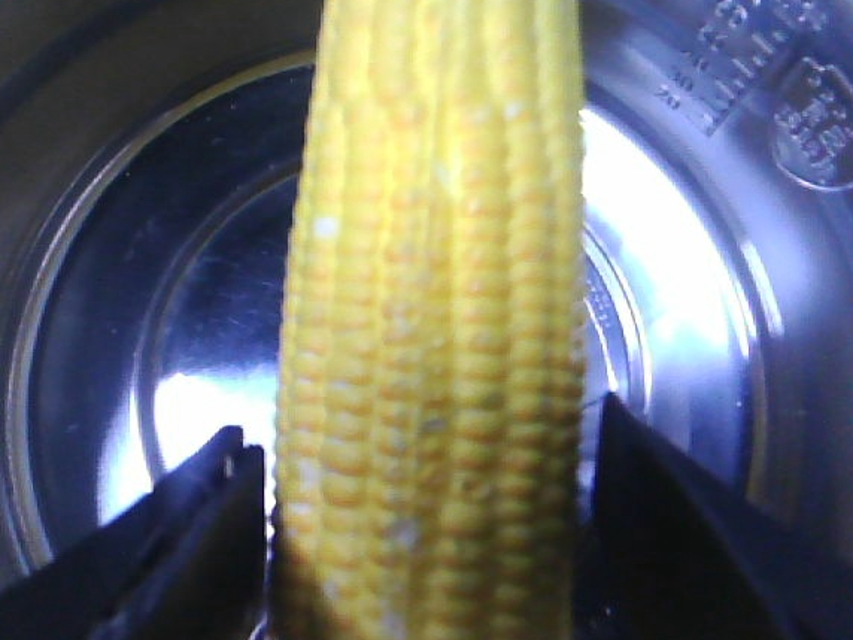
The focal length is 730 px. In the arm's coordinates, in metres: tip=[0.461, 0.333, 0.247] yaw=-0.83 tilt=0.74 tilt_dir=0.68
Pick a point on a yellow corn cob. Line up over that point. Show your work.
Yellow corn cob: pixel (433, 352)
Spot straight below the gripper: (431, 473)
Gap right in the picture ≈ -0.001 m
Gap up in the picture ≈ 0.012 m
Picture right, in the arm's axes = (cos(yaw), sin(yaw)) = (cos(-0.83), sin(-0.83)) = (0.675, -0.738)
Picture up, in the arm's axes = (-sin(yaw), cos(yaw)) = (0.738, 0.675)
Move = gap right · picture right + gap up · picture up = -0.001 · (0.675, -0.738) + 0.012 · (0.738, 0.675) = (0.008, 0.009) m
New position = tip + move = (0.461, 0.333) + (0.008, 0.009) = (0.469, 0.342) m
Length of the move = √(0.008² + 0.009²) = 0.012 m
Lined up before moving (within 0.02 m)? 0.012 < 0.02, so yes
